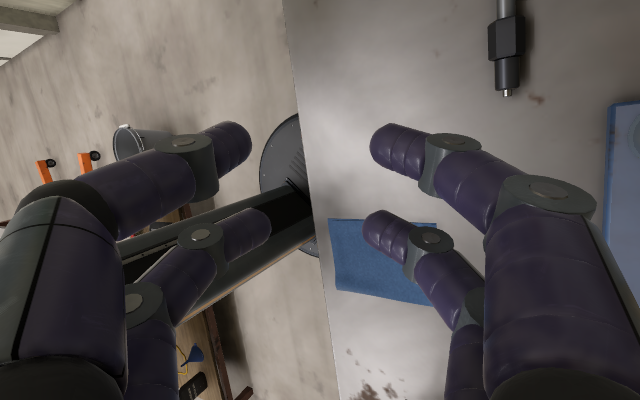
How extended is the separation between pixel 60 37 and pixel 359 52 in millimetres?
2999

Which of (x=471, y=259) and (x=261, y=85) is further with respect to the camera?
(x=261, y=85)

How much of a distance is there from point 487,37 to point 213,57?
5.391ft

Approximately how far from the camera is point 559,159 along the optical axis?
0.331 metres

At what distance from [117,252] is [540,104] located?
38.6 centimetres

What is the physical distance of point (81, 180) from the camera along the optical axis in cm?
8.8

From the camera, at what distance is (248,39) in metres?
1.551

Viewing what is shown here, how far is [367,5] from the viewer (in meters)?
0.391

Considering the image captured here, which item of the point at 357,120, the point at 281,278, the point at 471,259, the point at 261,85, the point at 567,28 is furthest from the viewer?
the point at 281,278

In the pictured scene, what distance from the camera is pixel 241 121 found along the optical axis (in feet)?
5.577

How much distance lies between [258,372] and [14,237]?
2416 millimetres

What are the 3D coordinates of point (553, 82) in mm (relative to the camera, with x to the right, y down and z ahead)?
(230, -116, 319)

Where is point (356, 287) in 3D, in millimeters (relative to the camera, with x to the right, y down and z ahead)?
(56, 133, 494)

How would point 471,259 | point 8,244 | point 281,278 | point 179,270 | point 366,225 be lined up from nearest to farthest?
point 8,244, point 179,270, point 366,225, point 471,259, point 281,278

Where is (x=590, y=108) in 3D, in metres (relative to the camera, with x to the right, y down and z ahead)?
(0.259, -0.087, 0.309)

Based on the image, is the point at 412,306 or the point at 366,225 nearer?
the point at 366,225

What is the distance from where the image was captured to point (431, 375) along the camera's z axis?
47.1 centimetres

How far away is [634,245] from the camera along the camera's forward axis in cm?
30.2

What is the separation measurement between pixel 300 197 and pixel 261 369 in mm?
1460

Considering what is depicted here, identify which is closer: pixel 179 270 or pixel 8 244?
pixel 8 244

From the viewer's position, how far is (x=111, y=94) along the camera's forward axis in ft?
7.387

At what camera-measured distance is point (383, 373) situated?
51.5 centimetres

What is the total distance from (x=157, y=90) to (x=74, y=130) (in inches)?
47.71
